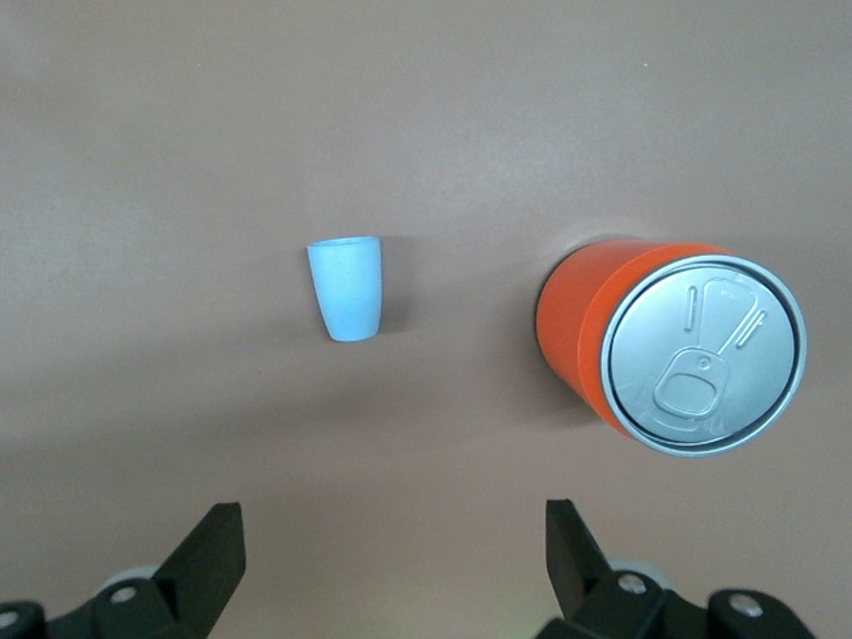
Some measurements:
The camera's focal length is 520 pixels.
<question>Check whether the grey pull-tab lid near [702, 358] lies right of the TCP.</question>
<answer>Yes</answer>
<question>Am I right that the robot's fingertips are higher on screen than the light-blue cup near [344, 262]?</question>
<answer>No</answer>
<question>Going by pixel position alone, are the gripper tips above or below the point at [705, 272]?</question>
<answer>Below</answer>
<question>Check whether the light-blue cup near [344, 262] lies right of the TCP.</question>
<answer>No</answer>
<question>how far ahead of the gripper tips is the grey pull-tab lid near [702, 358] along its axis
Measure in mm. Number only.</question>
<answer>249</answer>
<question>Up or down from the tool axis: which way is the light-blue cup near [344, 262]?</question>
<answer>up</answer>
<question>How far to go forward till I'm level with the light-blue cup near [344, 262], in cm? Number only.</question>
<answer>36.2</answer>
